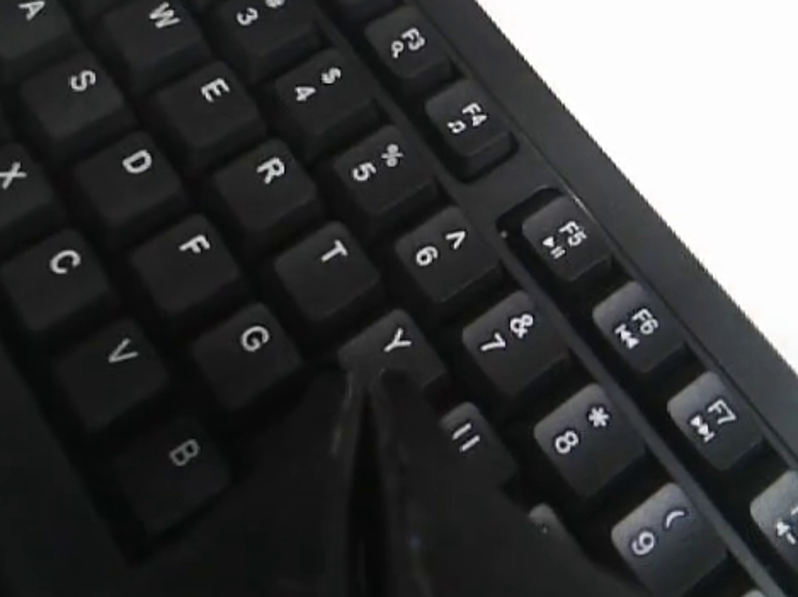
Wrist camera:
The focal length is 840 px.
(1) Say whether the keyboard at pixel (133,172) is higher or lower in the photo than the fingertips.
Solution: Higher.
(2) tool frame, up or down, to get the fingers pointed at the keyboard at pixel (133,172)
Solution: Up.
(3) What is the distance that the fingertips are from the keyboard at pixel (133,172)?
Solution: About 66 mm.
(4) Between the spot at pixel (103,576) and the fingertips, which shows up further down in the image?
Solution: The spot at pixel (103,576).
